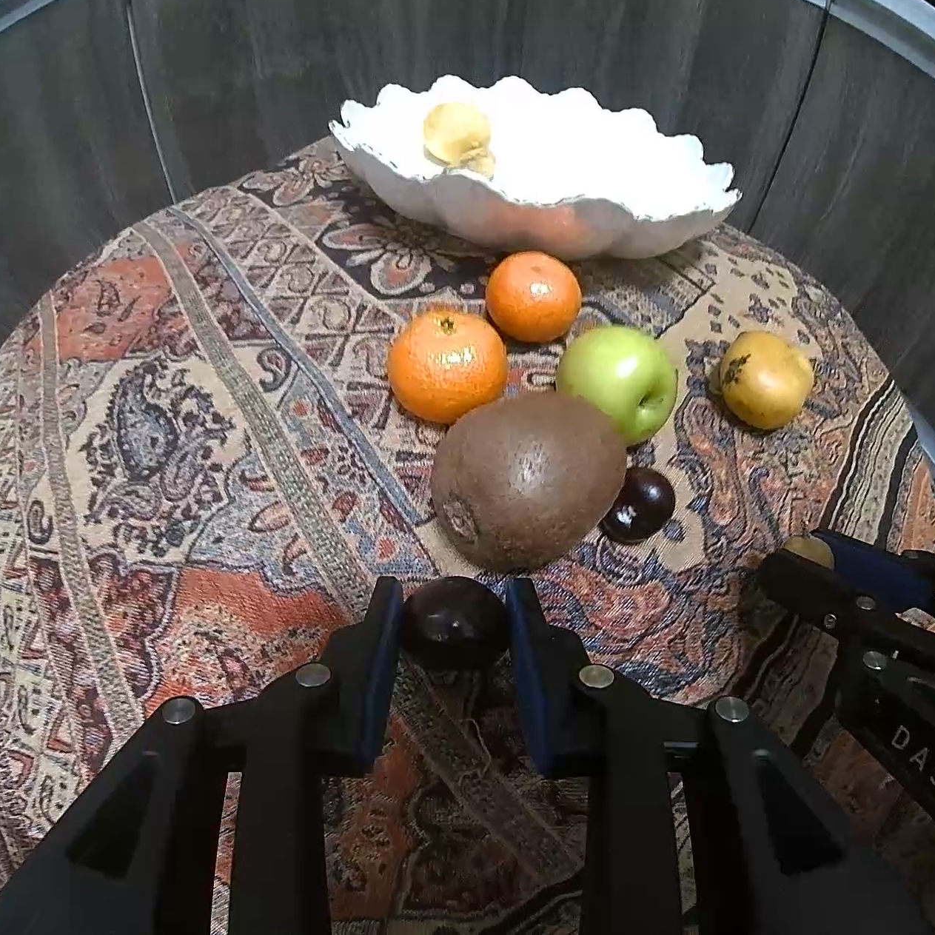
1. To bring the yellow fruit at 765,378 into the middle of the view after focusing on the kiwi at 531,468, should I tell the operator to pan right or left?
right
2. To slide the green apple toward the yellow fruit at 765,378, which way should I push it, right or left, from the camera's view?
right
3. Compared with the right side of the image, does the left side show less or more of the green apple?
less
